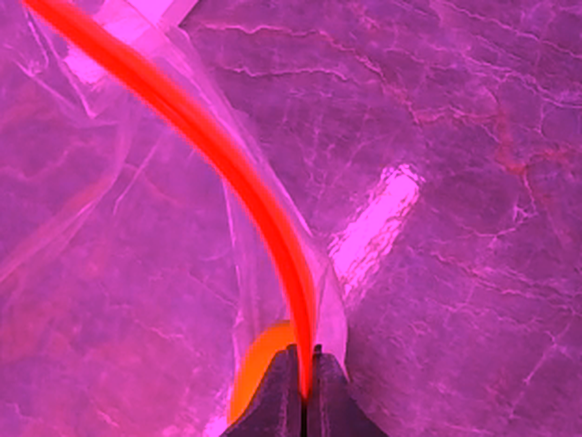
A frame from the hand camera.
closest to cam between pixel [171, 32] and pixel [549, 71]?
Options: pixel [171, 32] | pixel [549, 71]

pixel [549, 71]

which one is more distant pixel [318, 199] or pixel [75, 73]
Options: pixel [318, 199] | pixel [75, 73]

pixel [75, 73]

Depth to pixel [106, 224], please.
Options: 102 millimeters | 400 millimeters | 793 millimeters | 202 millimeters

400 millimeters

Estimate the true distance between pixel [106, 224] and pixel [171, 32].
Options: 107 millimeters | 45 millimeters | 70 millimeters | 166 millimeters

107 millimeters

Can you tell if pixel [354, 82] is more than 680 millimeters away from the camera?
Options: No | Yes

No

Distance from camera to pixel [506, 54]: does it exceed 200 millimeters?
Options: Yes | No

Yes

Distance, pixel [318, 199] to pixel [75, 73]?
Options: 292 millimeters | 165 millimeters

165 millimeters

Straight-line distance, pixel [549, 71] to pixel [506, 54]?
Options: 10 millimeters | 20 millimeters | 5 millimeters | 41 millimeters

20 millimeters

